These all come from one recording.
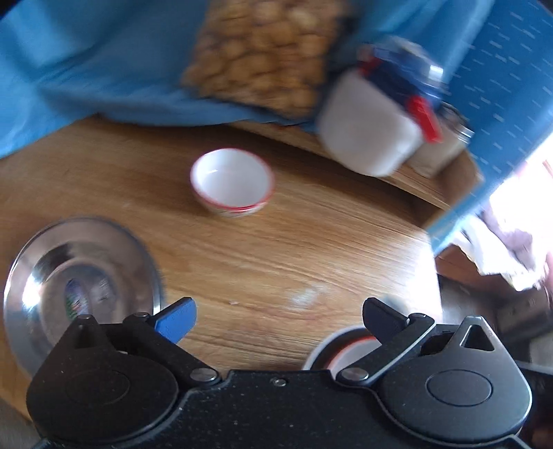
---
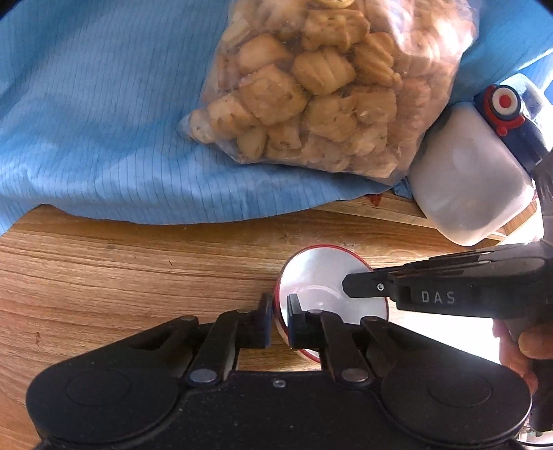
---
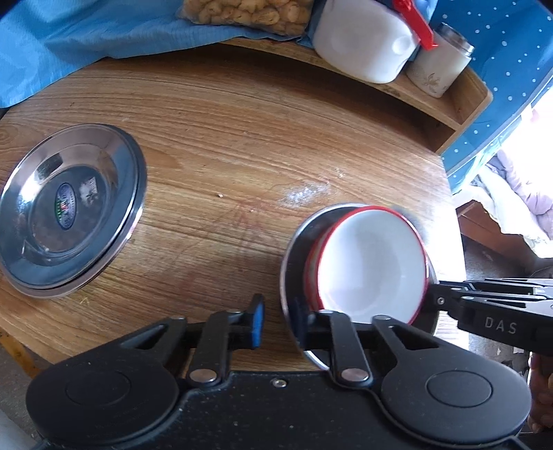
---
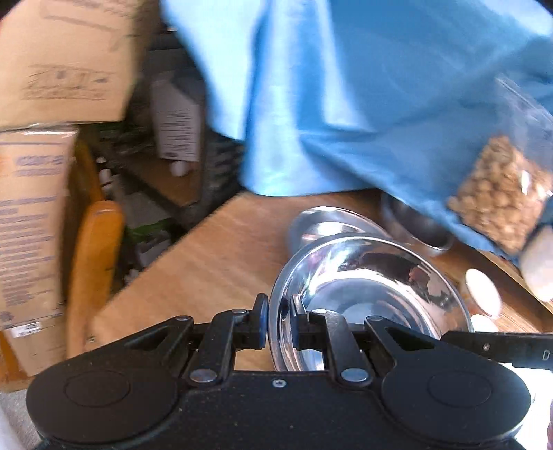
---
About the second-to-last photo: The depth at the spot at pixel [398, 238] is 0.163 metres.
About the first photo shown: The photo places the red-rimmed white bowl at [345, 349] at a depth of 0.176 metres.
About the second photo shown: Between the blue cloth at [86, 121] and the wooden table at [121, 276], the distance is 0.116 metres.
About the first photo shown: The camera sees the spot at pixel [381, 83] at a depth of 0.201 metres.
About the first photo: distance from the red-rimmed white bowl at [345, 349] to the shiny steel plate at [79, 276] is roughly 0.235 metres
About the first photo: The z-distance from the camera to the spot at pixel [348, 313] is 0.264 metres.
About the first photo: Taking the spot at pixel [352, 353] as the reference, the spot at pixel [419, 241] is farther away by 0.189 metres.
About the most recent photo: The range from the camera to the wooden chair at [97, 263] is 0.251 metres.
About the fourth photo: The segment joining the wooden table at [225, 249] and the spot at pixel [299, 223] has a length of 0.091 metres.
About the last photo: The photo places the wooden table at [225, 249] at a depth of 0.280 metres.
